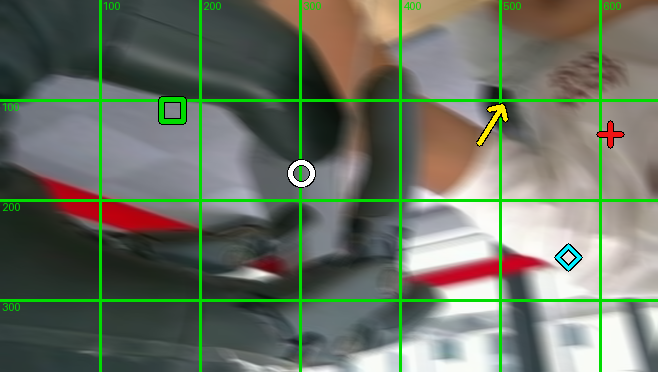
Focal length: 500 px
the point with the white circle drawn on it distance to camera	123.4 cm
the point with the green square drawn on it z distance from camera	199.6 cm
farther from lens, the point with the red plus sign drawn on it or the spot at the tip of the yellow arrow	the spot at the tip of the yellow arrow
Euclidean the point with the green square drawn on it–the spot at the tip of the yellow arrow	145.1 cm
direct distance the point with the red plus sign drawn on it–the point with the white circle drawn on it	79.1 cm
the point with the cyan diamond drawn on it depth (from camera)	54.6 cm
